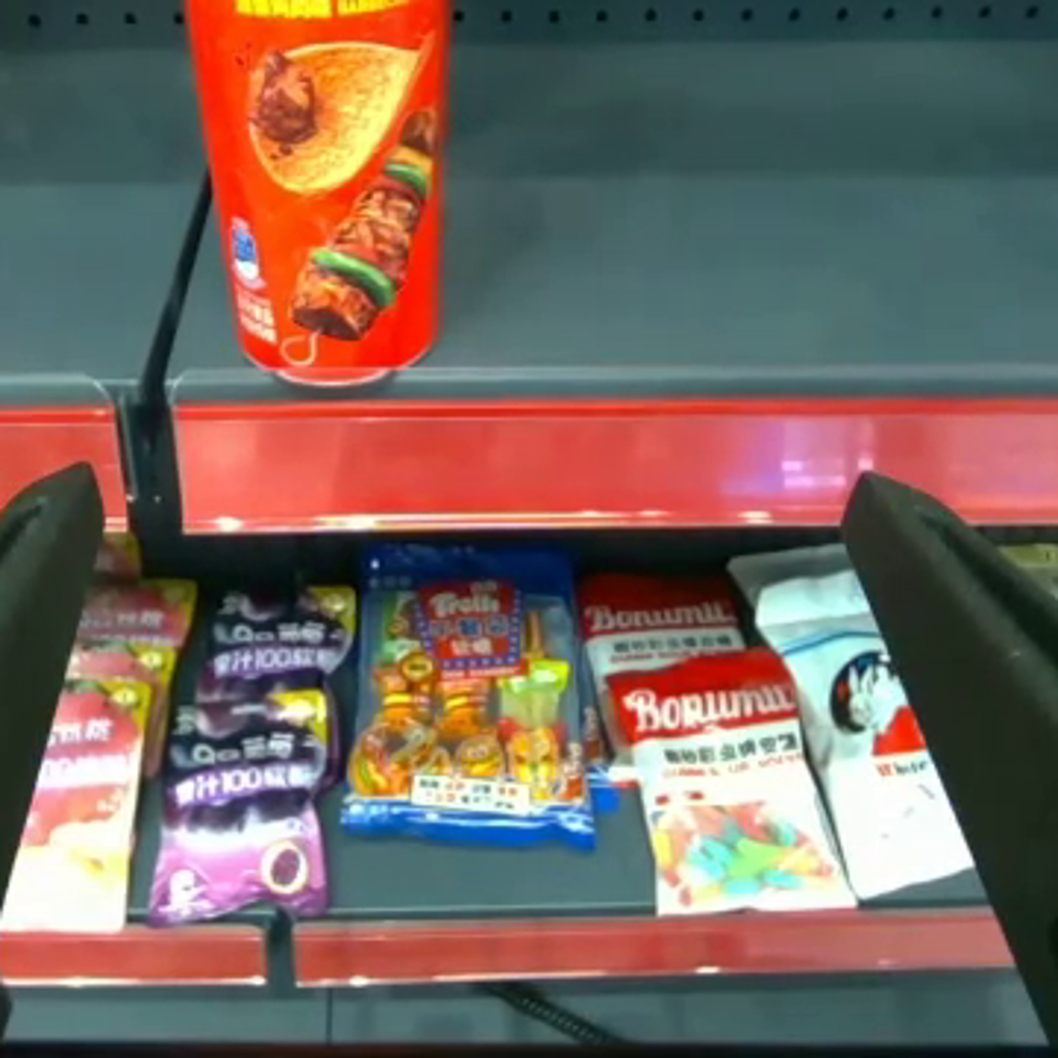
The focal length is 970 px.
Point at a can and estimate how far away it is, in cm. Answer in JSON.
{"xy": [321, 72], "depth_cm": 22.9}
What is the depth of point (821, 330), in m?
0.309
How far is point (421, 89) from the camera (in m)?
0.239
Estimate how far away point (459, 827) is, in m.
0.603
